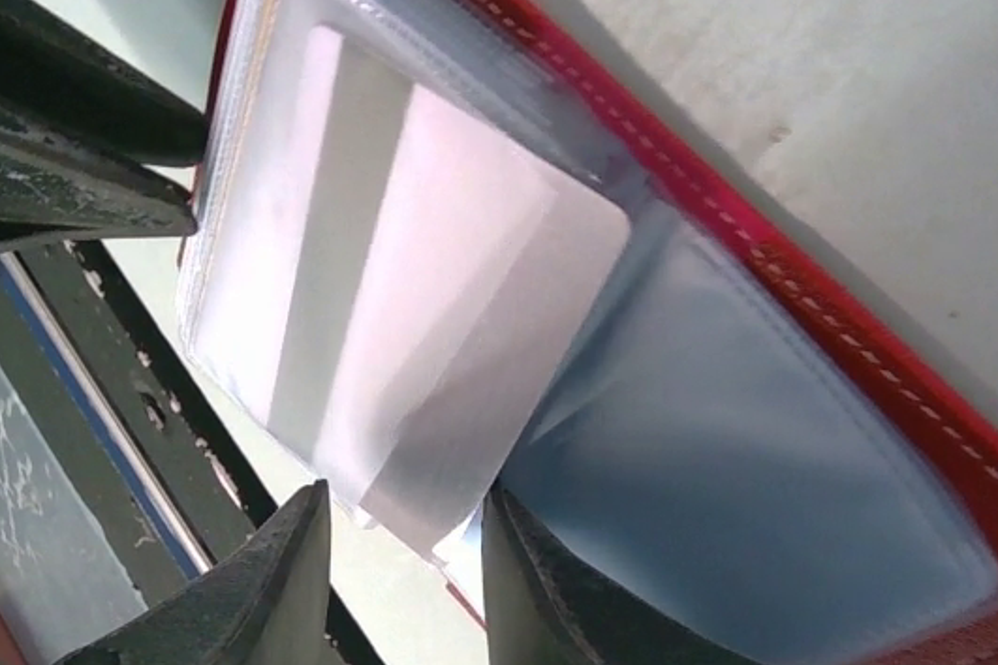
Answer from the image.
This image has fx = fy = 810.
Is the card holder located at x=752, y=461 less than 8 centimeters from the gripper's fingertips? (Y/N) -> Y
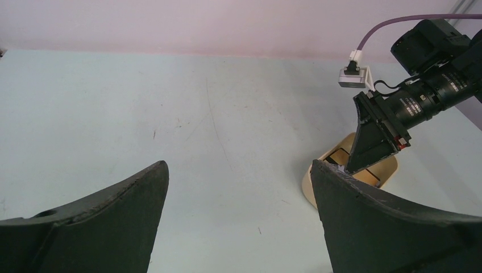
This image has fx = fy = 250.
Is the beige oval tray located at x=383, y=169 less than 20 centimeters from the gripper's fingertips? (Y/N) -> N
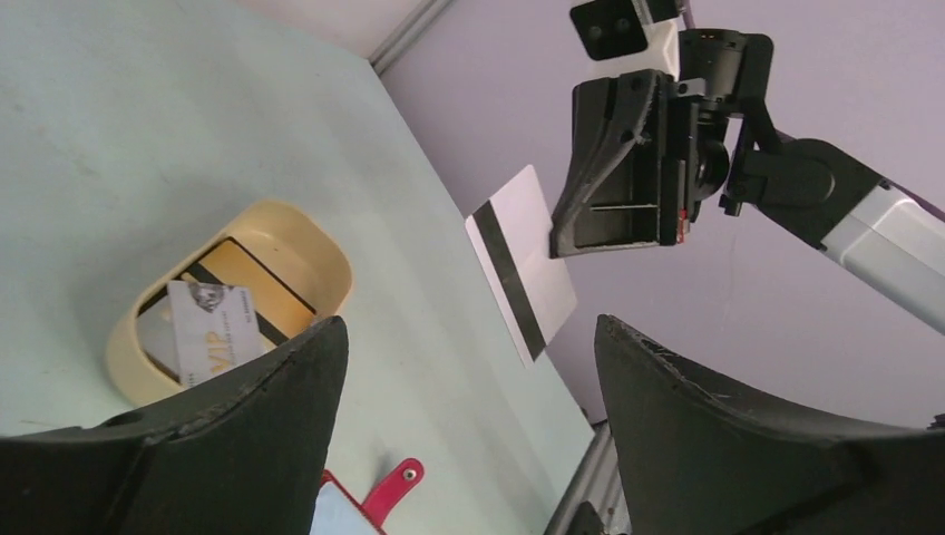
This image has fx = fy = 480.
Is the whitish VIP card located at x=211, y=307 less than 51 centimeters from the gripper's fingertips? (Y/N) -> Y
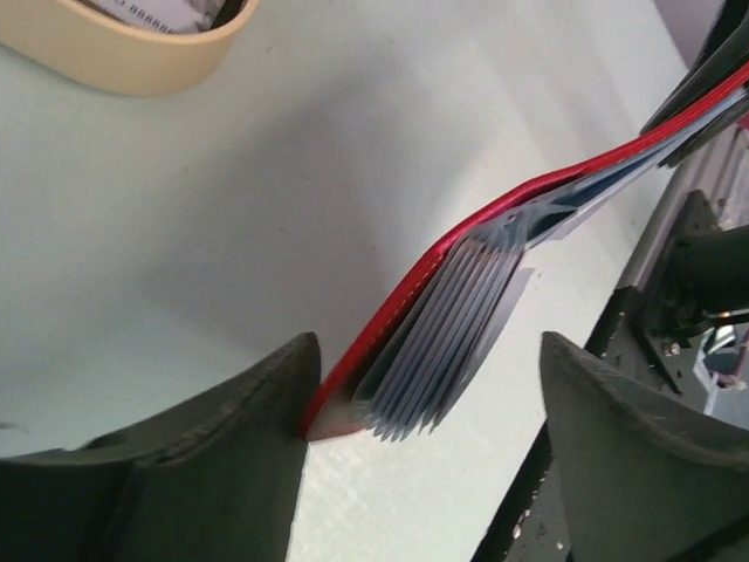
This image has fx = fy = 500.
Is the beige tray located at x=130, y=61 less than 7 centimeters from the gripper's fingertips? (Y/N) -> N
